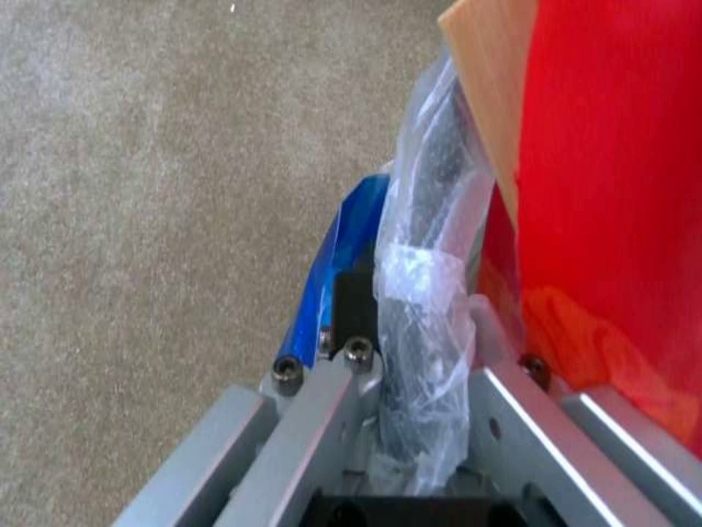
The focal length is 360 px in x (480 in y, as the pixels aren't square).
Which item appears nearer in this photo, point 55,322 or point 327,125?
point 55,322

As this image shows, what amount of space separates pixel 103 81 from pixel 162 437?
336 millimetres

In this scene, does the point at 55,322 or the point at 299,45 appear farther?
the point at 299,45

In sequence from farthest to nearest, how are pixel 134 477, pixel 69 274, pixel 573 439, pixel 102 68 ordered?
pixel 102 68, pixel 69 274, pixel 134 477, pixel 573 439

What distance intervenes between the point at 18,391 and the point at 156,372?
0.120 metres

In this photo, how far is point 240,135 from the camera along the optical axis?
453 mm

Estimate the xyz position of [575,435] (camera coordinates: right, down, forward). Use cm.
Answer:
(4.5, 2.5, 7.0)

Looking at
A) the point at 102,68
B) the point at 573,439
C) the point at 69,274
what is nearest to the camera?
the point at 573,439

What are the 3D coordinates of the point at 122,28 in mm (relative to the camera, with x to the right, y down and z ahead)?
(-299, -236, 466)

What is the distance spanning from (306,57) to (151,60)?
20.3 cm

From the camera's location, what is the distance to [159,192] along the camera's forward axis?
0.414 m

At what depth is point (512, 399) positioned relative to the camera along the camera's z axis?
0.256 feet

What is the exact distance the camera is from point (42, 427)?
1.084 ft

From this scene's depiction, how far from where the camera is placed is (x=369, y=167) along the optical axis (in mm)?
474

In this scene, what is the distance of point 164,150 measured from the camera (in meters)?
0.428

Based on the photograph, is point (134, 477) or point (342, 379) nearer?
point (342, 379)

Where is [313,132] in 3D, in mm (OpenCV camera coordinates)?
(-47, -134, 473)

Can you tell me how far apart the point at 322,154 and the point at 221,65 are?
6.52 inches

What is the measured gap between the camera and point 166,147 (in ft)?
1.412

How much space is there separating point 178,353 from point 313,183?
21.4 cm

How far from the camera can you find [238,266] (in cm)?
40.6

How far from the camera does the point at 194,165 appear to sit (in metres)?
0.431

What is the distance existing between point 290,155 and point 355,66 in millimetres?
152
